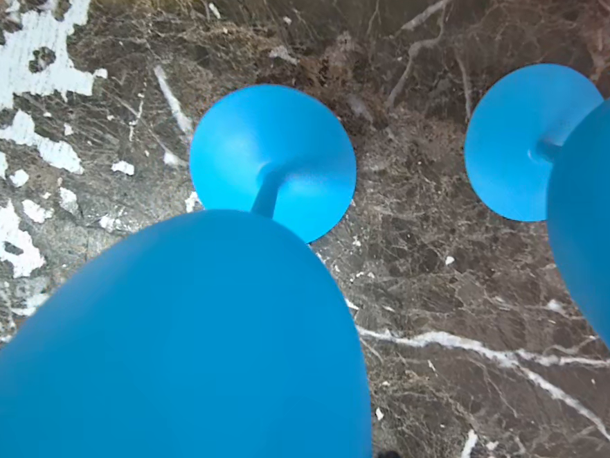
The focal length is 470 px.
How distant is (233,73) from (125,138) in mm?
64

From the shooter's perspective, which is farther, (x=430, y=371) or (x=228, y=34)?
(x=430, y=371)

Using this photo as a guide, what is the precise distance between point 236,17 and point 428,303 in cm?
17.1

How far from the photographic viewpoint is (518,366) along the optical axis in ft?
0.858

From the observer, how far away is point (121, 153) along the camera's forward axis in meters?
0.250

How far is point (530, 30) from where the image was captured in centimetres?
20.8

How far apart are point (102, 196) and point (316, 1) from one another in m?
0.143

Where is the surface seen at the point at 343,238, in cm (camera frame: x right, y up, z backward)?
(2.2, -0.4, -25.0)

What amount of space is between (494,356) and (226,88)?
0.662ft

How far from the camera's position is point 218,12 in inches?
8.83

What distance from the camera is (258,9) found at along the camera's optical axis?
0.726 ft

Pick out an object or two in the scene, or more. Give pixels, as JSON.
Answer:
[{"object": "blue wine glass", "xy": [151, 373]}]

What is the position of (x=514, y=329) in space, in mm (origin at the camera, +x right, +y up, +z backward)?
(121, -54, -255)

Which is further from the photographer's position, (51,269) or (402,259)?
(51,269)

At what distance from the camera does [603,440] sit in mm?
270

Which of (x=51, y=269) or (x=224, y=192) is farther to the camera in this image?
(x=51, y=269)

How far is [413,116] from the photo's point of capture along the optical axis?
0.227 m

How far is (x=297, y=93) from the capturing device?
222 mm
